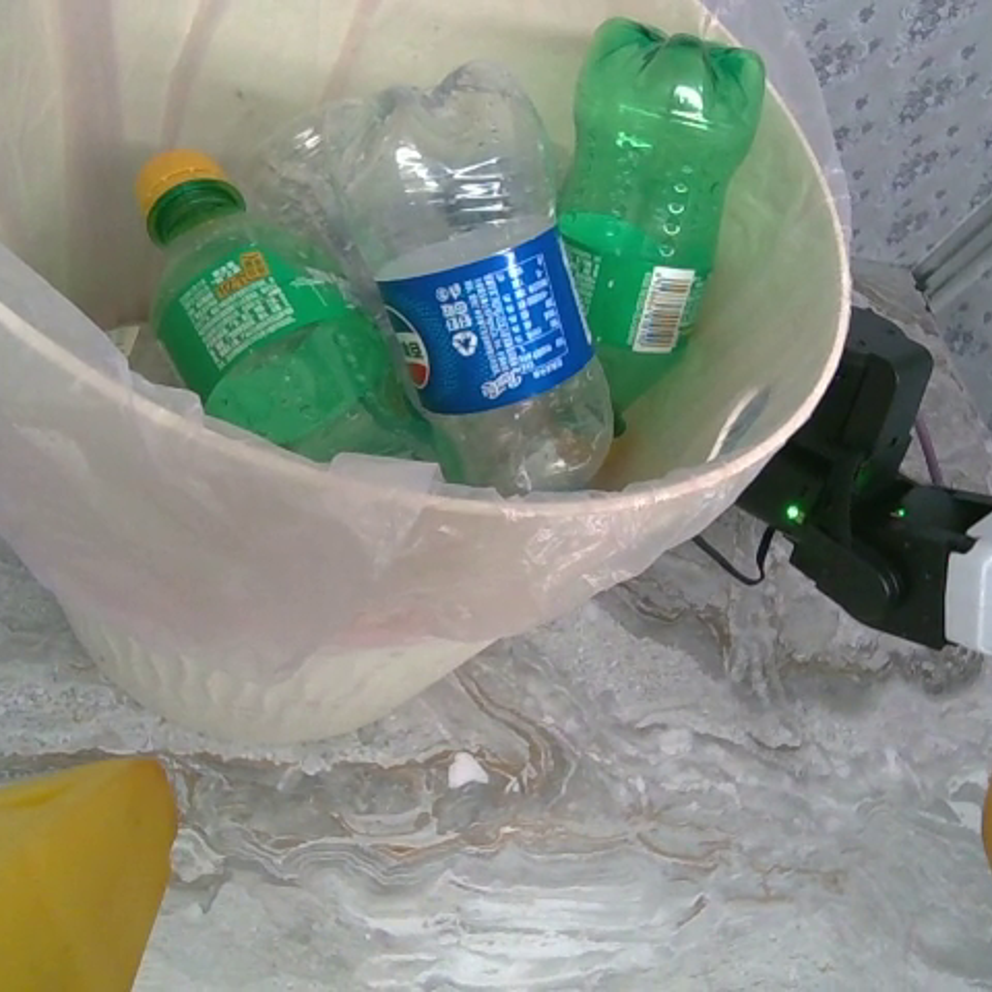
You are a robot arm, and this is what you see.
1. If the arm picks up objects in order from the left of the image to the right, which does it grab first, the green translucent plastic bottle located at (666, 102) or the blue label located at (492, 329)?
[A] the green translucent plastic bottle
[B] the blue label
[B]
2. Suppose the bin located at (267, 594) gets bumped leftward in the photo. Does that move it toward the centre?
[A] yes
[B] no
[B]
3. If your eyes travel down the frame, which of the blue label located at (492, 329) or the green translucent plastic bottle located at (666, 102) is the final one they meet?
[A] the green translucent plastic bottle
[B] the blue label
[B]
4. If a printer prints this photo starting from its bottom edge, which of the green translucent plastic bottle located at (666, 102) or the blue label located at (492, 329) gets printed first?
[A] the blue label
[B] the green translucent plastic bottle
[A]
